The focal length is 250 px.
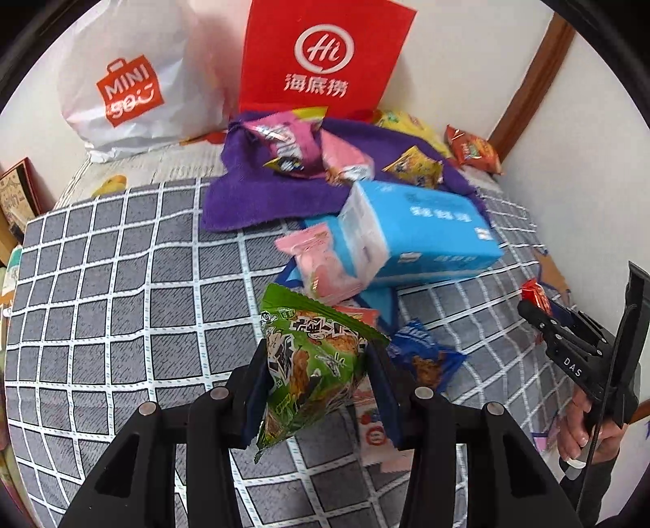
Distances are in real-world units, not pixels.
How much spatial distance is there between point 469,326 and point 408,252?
4.65 inches

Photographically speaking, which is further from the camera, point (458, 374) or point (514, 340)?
point (514, 340)

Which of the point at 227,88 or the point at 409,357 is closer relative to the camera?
the point at 409,357

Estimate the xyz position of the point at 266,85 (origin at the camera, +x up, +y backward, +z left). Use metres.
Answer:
(0.289, -0.276, 0.080)

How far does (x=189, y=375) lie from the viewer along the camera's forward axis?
0.144m

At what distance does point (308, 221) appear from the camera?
0.786ft

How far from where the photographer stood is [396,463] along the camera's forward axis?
12.4 cm

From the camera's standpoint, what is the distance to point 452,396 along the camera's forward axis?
169 mm

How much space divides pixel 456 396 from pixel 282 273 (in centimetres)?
18.0

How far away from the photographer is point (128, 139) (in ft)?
0.757

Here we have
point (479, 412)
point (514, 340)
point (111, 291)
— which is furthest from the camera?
point (514, 340)

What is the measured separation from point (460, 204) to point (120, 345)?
339mm

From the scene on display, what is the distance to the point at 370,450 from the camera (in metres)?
0.127

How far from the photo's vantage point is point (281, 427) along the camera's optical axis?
0.282 ft

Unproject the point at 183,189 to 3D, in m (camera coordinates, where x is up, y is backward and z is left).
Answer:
(0.099, -0.223, 0.146)

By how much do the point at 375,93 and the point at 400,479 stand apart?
0.481m

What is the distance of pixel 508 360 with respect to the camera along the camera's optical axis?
0.199 meters

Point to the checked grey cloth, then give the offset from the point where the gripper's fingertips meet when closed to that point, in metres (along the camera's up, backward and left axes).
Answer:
[122, 305], offset (0.016, -0.024, 0.160)

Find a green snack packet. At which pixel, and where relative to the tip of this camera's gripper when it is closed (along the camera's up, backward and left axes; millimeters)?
(313,366), offset (6, 48, 2)
